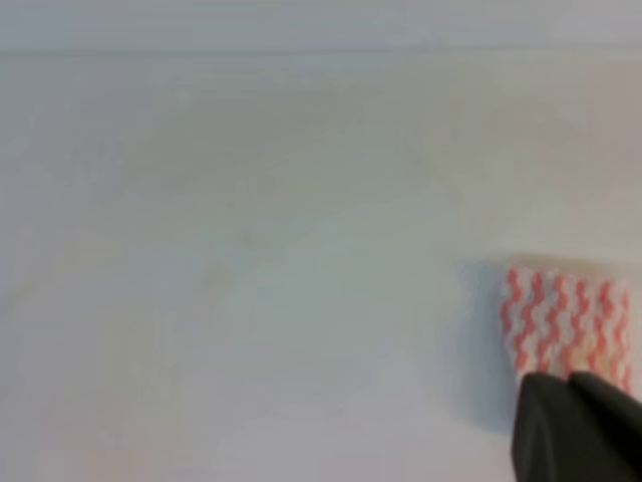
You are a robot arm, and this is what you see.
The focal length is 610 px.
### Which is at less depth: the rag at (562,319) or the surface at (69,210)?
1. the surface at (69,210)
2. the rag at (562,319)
2.

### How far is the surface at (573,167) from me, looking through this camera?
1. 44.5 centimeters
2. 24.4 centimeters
1.

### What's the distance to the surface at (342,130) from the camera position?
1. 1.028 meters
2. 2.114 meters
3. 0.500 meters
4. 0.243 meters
3.

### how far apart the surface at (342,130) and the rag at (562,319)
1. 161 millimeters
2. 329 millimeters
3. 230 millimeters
3.

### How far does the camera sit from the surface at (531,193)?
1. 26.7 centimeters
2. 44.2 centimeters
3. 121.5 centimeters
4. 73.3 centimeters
2.

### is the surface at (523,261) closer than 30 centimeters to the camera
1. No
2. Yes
1.

